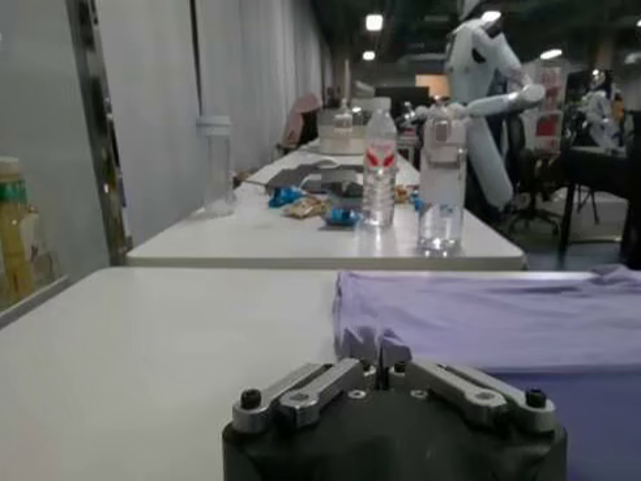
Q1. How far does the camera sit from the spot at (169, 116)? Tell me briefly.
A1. In camera coordinates, the spot at (169, 116) has a depth of 2488 millimeters.

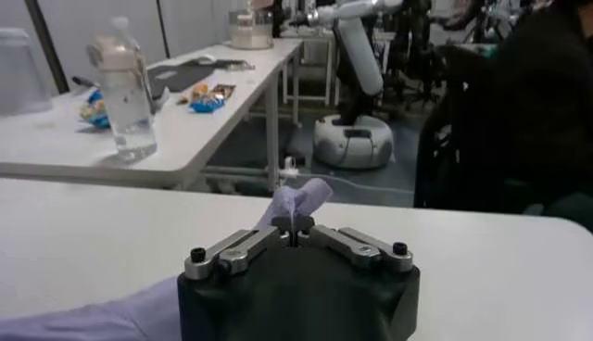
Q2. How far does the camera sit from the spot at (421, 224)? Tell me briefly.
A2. In camera coordinates, the spot at (421, 224) has a depth of 403 millimeters.

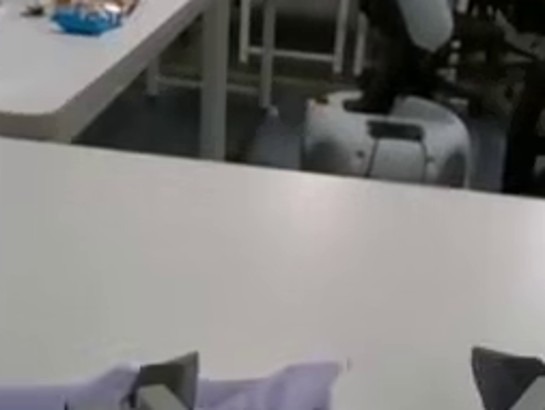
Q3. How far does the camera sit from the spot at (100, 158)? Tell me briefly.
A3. In camera coordinates, the spot at (100, 158) has a depth of 622 millimeters.

